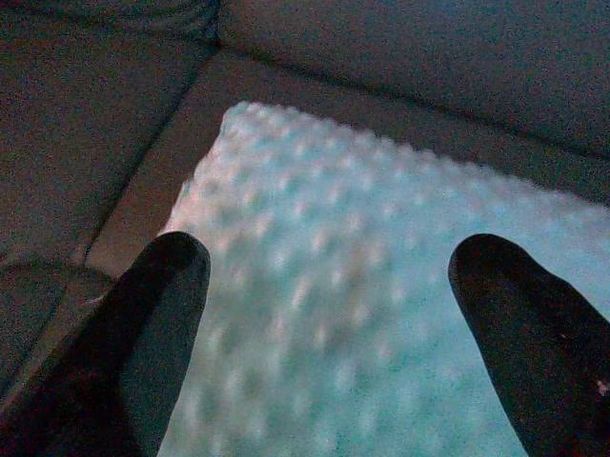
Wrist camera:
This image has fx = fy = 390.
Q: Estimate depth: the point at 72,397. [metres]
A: That's 0.055m.
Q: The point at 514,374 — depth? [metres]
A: It's about 0.077m away.
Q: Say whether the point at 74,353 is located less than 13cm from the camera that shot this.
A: yep
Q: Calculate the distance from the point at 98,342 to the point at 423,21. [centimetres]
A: About 36.0cm, straight-line.
